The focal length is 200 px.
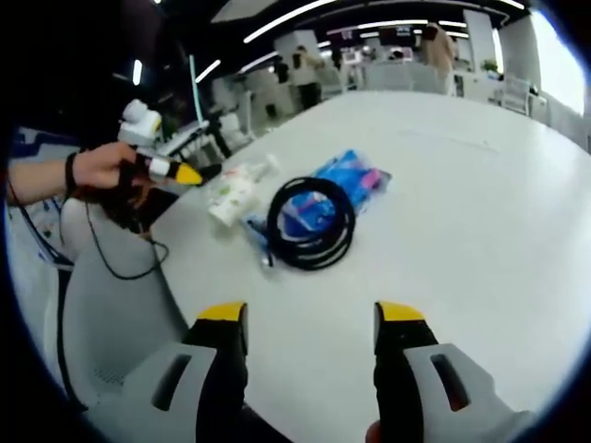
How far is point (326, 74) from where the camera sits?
2372 millimetres

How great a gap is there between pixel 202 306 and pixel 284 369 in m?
0.138

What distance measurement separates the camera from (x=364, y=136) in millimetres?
433

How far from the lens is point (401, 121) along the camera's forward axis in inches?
17.78

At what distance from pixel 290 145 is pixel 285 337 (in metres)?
0.464

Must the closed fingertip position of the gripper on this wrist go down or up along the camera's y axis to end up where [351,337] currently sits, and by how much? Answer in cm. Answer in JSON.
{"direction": "down", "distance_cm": 5.3}

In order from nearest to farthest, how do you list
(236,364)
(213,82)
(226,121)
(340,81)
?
(236,364), (226,121), (340,81), (213,82)

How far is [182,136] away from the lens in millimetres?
483

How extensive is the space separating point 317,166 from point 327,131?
0.197 meters

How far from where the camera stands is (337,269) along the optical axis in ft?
0.672

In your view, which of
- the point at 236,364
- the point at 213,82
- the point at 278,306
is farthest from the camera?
the point at 213,82

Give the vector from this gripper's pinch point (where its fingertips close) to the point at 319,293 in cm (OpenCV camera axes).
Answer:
(0.5, 2.4, 6.3)

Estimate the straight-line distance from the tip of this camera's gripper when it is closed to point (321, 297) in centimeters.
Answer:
6.5

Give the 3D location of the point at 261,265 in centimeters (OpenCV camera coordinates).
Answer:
(-5.4, 6.2, 24.0)

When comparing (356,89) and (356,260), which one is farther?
(356,89)

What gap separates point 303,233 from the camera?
0.800ft

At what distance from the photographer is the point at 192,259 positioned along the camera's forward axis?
0.286 meters

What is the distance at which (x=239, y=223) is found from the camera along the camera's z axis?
0.316 metres

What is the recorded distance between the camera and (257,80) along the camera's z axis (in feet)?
11.541

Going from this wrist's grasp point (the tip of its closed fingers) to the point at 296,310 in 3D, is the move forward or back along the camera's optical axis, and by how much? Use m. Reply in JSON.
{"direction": "forward", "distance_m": 0.056}

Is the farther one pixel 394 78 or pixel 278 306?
pixel 394 78

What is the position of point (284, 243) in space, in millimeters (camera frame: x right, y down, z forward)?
(-22, 30, 216)

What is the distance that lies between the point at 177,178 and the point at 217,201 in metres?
0.082

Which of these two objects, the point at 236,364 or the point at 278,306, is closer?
the point at 236,364

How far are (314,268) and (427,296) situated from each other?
12.5cm

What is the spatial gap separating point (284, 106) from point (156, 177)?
4.299 m

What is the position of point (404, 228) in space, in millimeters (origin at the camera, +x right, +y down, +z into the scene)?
(121, 14, 216)
